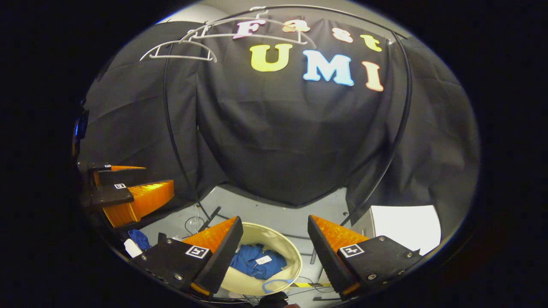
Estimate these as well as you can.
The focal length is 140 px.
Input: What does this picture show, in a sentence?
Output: It shows a gripper's view of a pale container holding blue fabric, in front of a black curtain with colourful letters and some white hangers.
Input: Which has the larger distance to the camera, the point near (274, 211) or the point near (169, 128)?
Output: The point near (274, 211).
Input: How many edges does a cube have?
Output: A cube has 12 edges.
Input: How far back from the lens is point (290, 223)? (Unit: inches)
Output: 37 in.
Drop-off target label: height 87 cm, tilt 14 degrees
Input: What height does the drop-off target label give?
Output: 87 cm
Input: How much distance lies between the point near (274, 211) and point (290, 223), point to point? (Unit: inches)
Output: 7 in.
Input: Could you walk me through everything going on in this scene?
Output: A fisheye view shows orange-and-black gripper fingers reaching in over a pale round container with dark blue fabric inside. Behind it hangs a black cloth backdrop with colourful letters spelling "Fast UMI", and white hangers hang from a rail at the upper left. Another orange-and-black gripper is visible on the left, and a white object sits on the right.
